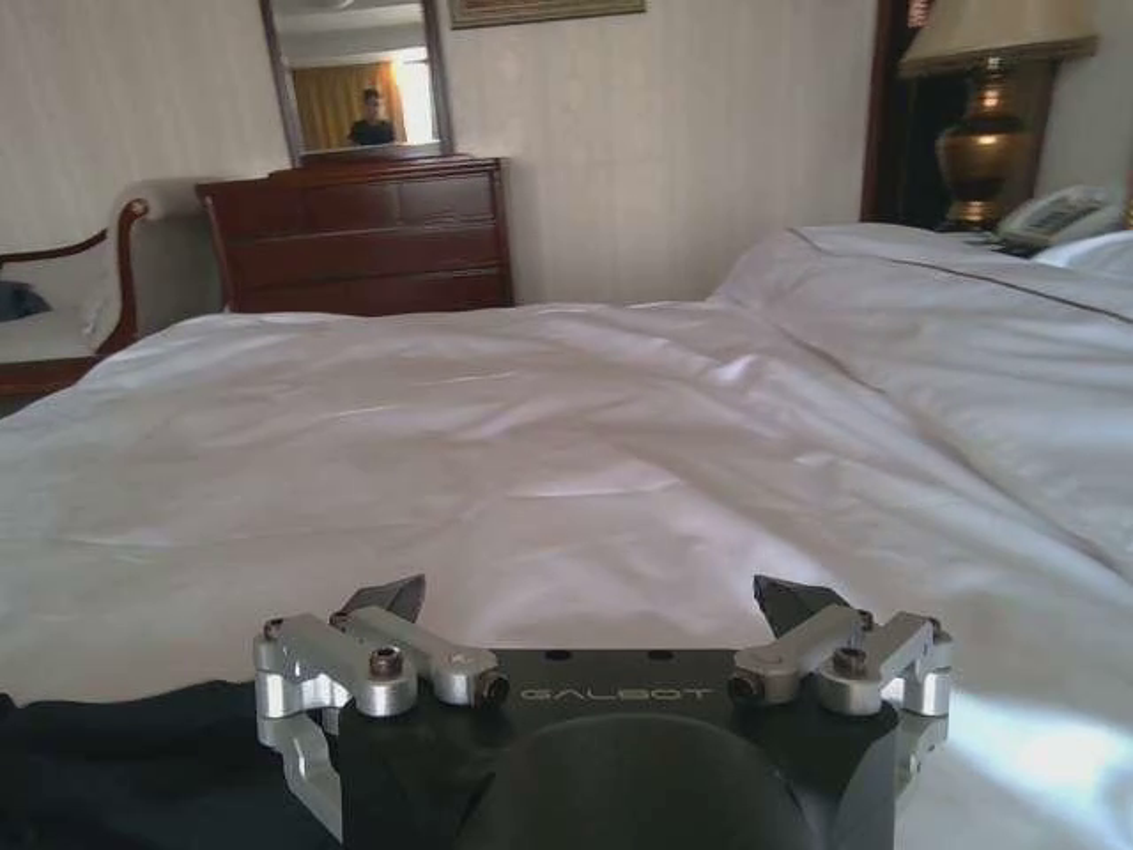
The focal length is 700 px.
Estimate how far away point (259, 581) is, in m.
0.487
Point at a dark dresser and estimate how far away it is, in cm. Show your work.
Location: (379, 238)
Opposite edges: (214, 247), (506, 230)
Span in the image = sqrt((506 - 214)^2 + (247 - 230)^2) = 292 px
Physical span: about 114.3 cm
Distance from the camera = focal length * physical span / span in the image = 700 * 114.3 / 292 = 274.0 cm
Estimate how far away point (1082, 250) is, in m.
1.218
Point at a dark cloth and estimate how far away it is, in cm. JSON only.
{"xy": [363, 133], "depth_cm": 297.1}
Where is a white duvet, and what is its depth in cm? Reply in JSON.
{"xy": [882, 425], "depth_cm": 66.2}
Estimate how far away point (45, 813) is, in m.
0.297
